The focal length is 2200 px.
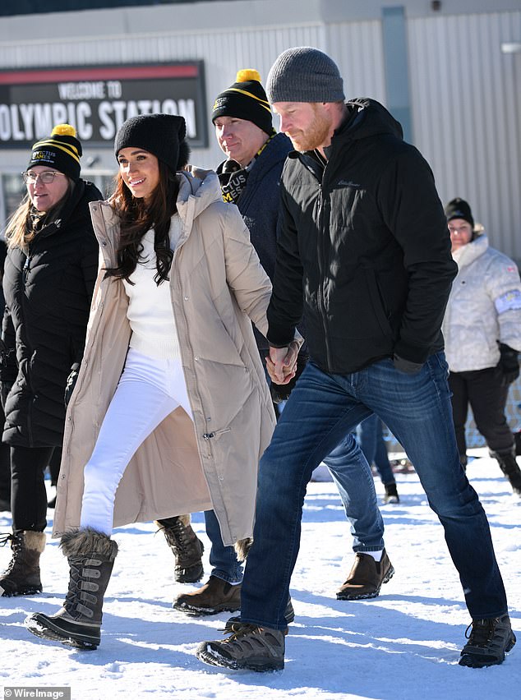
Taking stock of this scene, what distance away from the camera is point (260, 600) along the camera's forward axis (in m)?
6.64

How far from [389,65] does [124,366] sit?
24.2 metres

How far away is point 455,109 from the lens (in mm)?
31694

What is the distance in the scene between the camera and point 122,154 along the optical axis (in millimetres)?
7663

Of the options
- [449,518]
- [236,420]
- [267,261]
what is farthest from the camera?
[267,261]

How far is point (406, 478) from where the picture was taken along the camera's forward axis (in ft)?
51.0

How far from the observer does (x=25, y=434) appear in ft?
29.0

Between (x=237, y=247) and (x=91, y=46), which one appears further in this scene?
(x=91, y=46)

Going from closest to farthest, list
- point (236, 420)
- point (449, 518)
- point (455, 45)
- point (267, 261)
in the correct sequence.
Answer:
1. point (449, 518)
2. point (236, 420)
3. point (267, 261)
4. point (455, 45)

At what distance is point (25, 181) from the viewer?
30.5ft

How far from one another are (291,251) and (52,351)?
206 centimetres

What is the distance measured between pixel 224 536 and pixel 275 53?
25133 millimetres

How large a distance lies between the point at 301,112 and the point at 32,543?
9.79 ft

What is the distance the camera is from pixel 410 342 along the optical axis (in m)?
6.21

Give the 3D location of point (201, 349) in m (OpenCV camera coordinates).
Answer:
(-0.20, 0.00, 7.51)

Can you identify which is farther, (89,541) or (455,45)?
(455,45)

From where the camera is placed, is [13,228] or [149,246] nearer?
[149,246]

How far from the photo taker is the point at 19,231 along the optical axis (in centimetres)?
905

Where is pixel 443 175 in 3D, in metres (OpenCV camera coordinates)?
(2.63, -2.51, 31.72)

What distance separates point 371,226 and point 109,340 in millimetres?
1730

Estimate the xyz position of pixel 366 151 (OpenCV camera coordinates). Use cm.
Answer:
(30, -57, 629)

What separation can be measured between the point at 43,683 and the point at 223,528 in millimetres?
1291

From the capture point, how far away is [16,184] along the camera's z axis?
115 ft
